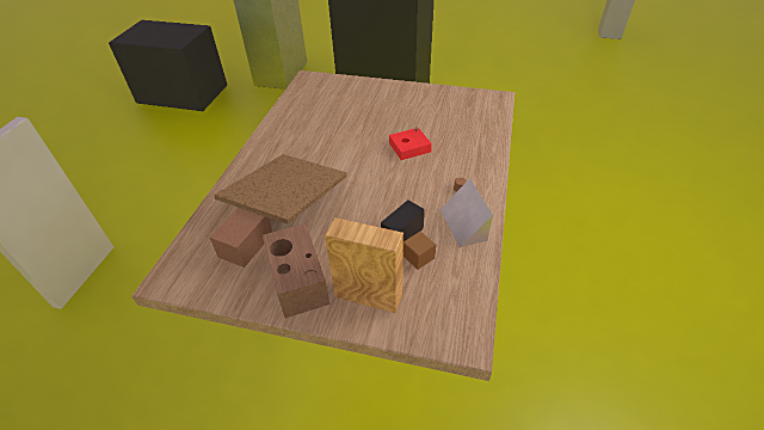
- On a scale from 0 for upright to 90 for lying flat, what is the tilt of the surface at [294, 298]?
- Approx. 0 degrees
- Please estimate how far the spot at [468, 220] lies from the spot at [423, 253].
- Approx. 12 centimeters
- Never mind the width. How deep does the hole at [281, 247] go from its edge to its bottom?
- Approx. 4 centimeters
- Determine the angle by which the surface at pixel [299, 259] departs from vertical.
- Approx. 89 degrees
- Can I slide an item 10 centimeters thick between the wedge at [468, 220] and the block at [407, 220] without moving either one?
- No
